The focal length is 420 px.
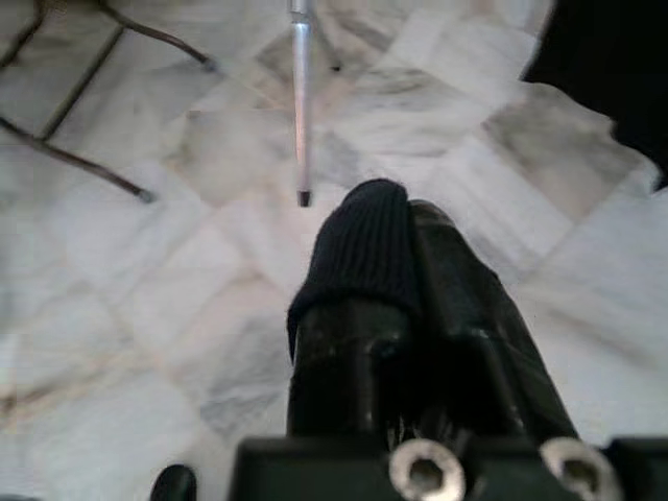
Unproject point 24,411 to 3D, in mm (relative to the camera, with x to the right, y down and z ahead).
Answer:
(-540, 293, 739)

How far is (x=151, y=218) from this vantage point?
911 millimetres

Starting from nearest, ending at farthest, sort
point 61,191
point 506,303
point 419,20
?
point 506,303, point 61,191, point 419,20

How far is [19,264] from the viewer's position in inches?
34.96

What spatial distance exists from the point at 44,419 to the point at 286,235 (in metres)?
0.53

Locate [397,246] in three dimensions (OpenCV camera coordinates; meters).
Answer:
(0.011, 0.000, 0.071)

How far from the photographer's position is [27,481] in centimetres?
67.4

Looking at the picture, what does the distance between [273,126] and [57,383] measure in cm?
69.3

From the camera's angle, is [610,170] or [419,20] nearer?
[610,170]

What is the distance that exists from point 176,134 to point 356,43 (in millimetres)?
557

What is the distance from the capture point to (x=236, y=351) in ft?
2.49

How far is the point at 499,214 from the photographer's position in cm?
85.9

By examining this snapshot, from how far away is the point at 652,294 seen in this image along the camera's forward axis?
2.550ft

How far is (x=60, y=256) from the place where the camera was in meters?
0.89

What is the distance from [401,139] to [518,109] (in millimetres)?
295

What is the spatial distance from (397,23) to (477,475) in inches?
53.15

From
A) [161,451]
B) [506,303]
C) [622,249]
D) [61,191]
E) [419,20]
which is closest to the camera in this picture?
[506,303]

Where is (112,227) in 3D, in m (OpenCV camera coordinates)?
(-0.476, -0.038, 0.909)

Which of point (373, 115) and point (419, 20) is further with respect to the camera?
point (419, 20)

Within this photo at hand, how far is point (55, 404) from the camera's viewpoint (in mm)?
740

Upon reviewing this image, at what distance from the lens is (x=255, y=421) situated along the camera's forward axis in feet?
2.29

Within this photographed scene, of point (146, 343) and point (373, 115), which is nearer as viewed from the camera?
point (146, 343)

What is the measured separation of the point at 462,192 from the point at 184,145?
655mm
